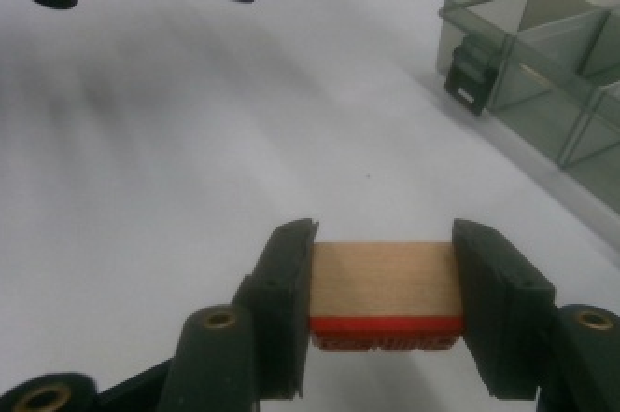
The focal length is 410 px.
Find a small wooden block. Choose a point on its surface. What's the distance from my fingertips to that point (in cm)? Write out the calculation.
Where the fingertips would meet: at (379, 255), depth ~ 11.2 cm
Small wooden block: at (387, 306), depth ~ 8.7 cm
Forward = object depth - fingertip depth = 8.7 - 11.2 = -2.5 cm
Right of the fingertips ~ 0.0 cm
Down from the fingertips ~ 0.9 cm
Straight-line distance = sqrt(forward**2 + right**2 + down**2) = sqrt((-2.5)**2 + 0.0**2 + 0.9**2) = 2.7 cm
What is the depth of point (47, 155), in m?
0.193
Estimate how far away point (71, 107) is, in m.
0.217
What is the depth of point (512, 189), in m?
0.181
